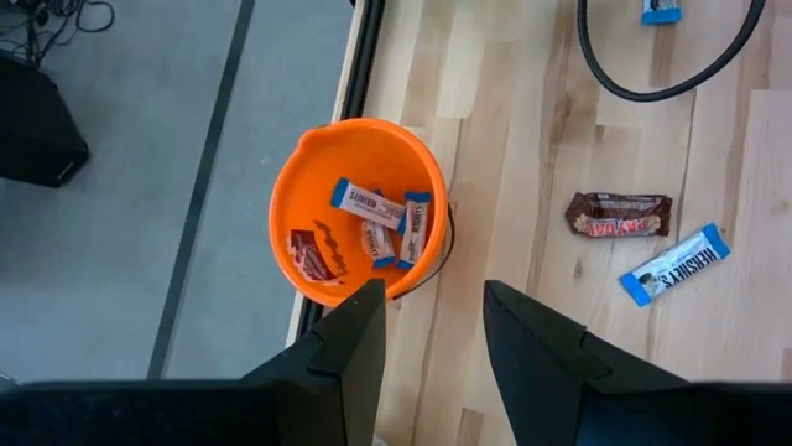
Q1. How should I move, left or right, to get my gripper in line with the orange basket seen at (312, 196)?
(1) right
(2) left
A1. 2

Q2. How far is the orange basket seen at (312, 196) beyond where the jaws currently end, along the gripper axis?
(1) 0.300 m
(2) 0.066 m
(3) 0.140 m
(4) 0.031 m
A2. 1

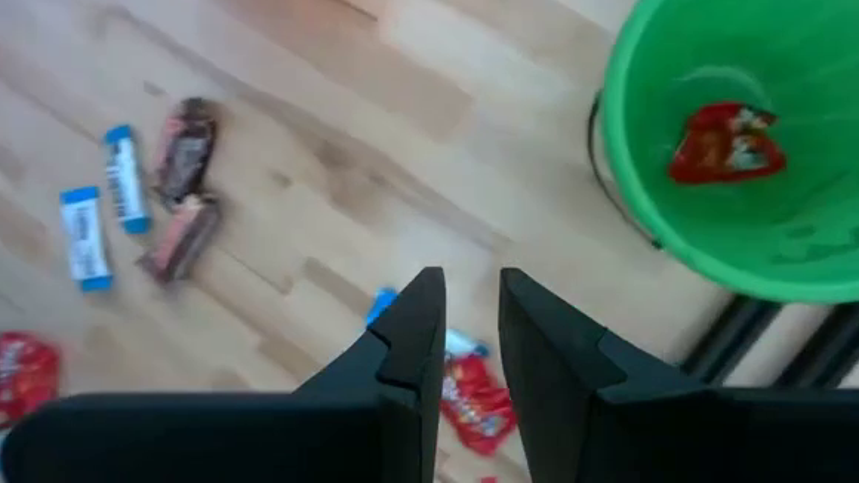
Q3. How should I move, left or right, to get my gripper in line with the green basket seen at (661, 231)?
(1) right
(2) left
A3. 1

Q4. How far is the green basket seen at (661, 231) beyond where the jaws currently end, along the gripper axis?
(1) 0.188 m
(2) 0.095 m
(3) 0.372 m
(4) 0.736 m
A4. 2

